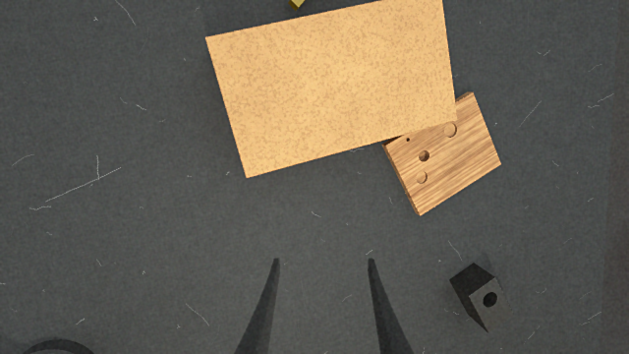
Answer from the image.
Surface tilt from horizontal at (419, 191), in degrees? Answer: 0
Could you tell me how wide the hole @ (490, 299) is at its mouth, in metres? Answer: 0.022
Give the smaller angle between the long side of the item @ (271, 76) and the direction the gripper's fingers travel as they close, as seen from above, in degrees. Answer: 13
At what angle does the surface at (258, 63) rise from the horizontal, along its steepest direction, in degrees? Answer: 0
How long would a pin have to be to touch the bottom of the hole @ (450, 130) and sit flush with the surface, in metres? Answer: 0.004
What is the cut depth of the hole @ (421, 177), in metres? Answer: 0.005
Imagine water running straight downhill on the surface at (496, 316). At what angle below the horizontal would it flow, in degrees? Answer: 0
